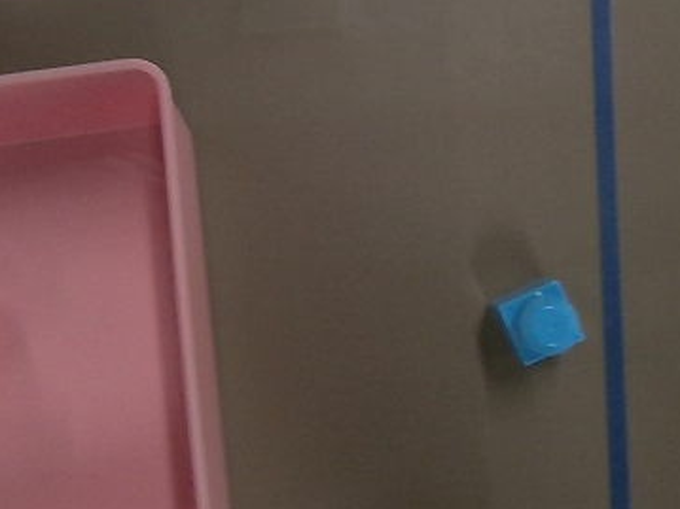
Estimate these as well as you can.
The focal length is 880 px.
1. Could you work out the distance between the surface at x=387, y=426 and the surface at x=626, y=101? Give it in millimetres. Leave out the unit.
210
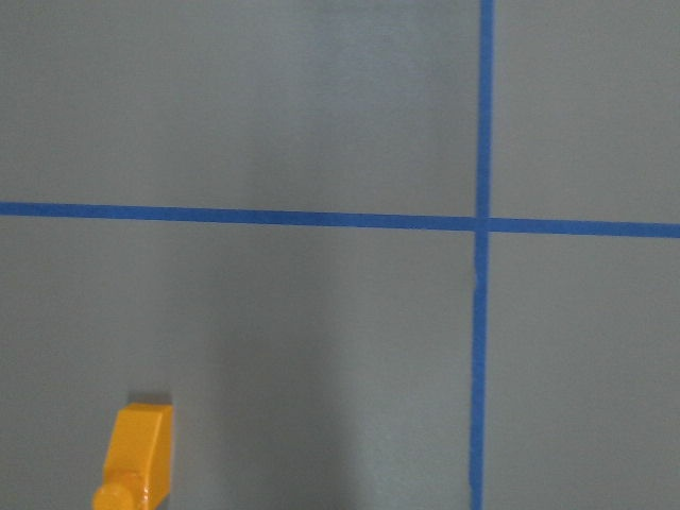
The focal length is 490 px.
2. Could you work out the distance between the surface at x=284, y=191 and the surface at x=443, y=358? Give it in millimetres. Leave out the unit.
164
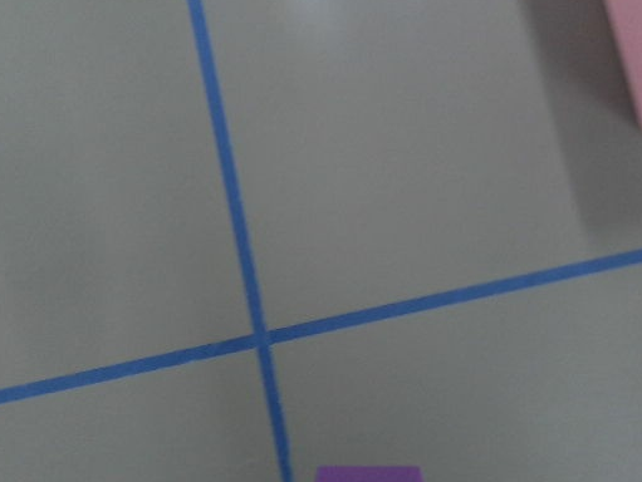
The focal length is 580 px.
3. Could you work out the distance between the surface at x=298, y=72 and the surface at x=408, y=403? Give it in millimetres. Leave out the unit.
245
